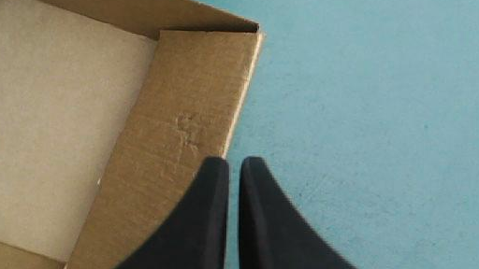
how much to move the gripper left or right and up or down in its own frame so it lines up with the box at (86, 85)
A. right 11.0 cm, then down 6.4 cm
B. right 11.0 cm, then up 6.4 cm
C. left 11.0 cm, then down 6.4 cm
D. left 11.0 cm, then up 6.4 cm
C
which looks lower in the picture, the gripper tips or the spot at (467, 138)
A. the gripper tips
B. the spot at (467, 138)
A
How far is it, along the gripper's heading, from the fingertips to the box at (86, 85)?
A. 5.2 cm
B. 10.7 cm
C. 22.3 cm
C
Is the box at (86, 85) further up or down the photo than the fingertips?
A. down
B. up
B
